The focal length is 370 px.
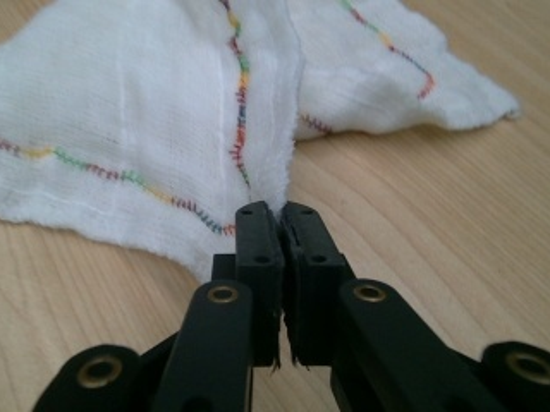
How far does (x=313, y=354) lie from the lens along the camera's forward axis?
76 millimetres

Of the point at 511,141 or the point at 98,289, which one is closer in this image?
the point at 98,289

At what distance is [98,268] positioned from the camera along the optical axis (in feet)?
0.419

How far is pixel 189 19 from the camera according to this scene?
159 mm

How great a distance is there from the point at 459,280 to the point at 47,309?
0.147 metres

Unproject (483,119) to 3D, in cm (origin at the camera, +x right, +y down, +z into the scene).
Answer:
(9.8, -4.1, 18.3)

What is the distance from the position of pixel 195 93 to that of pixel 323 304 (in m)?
0.104

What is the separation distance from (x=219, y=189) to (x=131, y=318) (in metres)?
0.053

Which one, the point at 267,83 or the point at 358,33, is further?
the point at 358,33

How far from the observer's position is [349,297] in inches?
2.67

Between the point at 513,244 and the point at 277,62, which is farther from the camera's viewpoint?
the point at 513,244

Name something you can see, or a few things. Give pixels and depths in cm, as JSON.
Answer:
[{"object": "coloured stitching", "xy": [241, 110], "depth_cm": 13.1}]

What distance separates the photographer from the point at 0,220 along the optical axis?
0.430 feet

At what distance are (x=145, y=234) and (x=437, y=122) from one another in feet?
0.443

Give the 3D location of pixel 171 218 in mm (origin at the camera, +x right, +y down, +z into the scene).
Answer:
(-35, 4, 124)

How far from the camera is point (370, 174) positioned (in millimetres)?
163

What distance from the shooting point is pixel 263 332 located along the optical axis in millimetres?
74

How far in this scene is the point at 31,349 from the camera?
0.113 m
